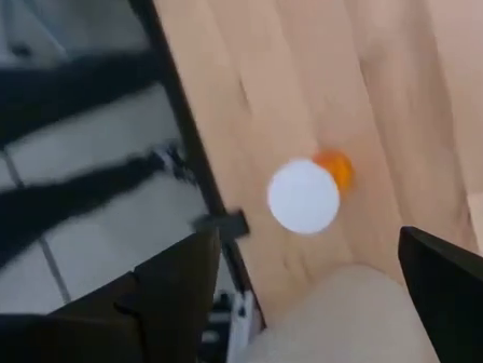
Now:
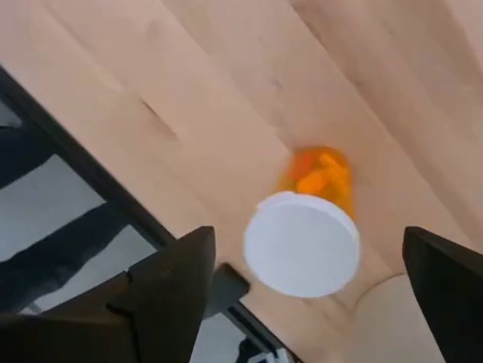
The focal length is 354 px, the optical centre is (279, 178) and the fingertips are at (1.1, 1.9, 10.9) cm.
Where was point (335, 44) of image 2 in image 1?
[374, 94]
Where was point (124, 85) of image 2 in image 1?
[232, 64]
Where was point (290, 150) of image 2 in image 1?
[318, 144]
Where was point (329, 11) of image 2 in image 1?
[381, 79]
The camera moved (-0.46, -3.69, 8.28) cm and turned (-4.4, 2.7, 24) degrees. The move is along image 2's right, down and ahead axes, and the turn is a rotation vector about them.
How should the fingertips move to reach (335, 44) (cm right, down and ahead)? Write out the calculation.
Same point in image 1: (374, 94)
Lens distortion: small
With the camera's turn undone = (374, 94) rotated by (4.4, -2.7, -24) degrees = (310, 38)
Shift in x = 310 - 335 = -25 px
Pixels from centre = 310 - 279 = 31 px
Depth = (focal length * move right - pixels from centre * move ahead) / shift = (354 * (-0.46) - 31 * 8.28) / (-25) = (-162.84 - 256.68) / (-25) = -419.52 / (-25) = 16.8 cm
Right of the camera = (x - centre x) * depth / focal length = (335 - 279) * 16.8 / 354 = 2.7 cm
Down from the camera = (y - centre y) * depth / focal length = (44 - 178) * 16.8 / 354 = -6.4 cm
From the fingertips = (right, down, depth) - fingertips = (2.7, -6.4, 16.8) - (1.1, 1.9, 10.9) = (1.6, -8.3, 5.9) cm
Between the fingers? no
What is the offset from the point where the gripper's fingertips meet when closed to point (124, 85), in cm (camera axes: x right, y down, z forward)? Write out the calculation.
Same point in image 1: (232, 64)
Lens distortion: small
With the camera's turn undone = (232, 64) rotated by (4.4, -2.7, -24) degrees = (164, 67)
Shift in x = 164 - 124 = 40 px
Pixels from centre = 164 - 279 = -115 px
Depth = (focal length * move right - pixels from centre * move ahead) / shift = (354 * (-0.46) - (-115) * 8.28) / 40 = (-162.84 - (-952.2)) / 40 = 789.36 / 40 = 19.7 cm
Right of the camera = (x - centre x) * depth / focal length = (124 - 279) * 19.7 / 354 = -8.6 cm
Down from the camera = (y - centre y) * depth / focal length = (85 - 178) * 19.7 / 354 = -5.2 cm
From the fingertips = (right, down, depth) - fingertips = (-8.6, -5.2, 19.7) - (1.1, 1.9, 10.9) = (-9.7, -7.1, 8.8) cm
Between the fingers? no
